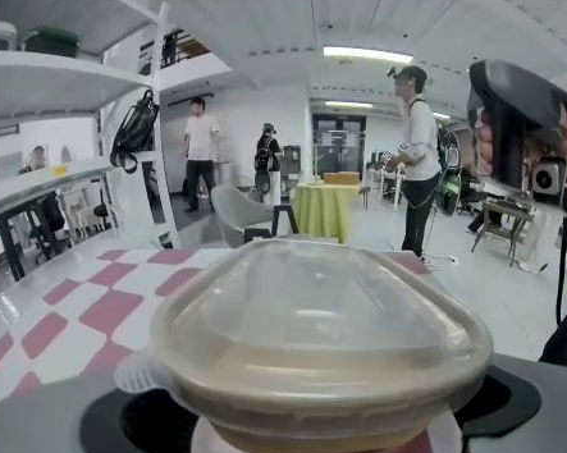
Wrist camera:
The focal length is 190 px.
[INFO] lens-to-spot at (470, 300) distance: 3 ft.
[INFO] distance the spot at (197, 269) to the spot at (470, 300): 6 ft.
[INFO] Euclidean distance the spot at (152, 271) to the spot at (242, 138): 12 ft.
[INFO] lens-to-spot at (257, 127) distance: 12 ft.
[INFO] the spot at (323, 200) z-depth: 5 ft.
